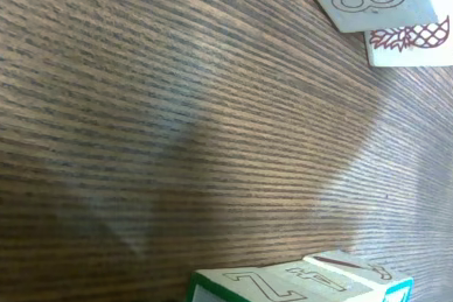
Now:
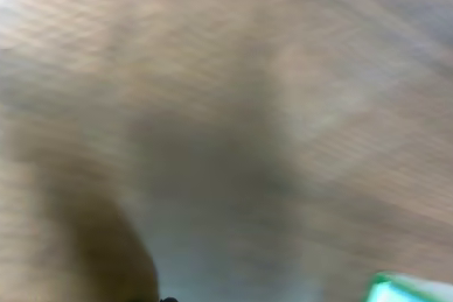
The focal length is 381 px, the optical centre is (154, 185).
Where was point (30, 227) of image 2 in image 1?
out of view
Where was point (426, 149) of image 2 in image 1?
[233, 132]
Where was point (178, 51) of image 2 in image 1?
out of view
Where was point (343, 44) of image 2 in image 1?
[71, 15]
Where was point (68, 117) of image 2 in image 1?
out of view
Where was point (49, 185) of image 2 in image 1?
out of view
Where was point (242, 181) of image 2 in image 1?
out of view
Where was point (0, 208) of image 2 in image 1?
out of view
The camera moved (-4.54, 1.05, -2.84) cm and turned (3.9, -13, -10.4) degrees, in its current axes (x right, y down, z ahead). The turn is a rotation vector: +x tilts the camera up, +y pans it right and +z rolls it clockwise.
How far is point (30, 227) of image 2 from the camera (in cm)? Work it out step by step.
Same point in image 1: out of view, so can't triangulate
Estimated depth ≈ 8.4 cm
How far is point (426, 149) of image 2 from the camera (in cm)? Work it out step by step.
Same point in image 1: (233, 132)
Lens distortion: too large to triangulate
Estimated depth ≈ 12.8 cm
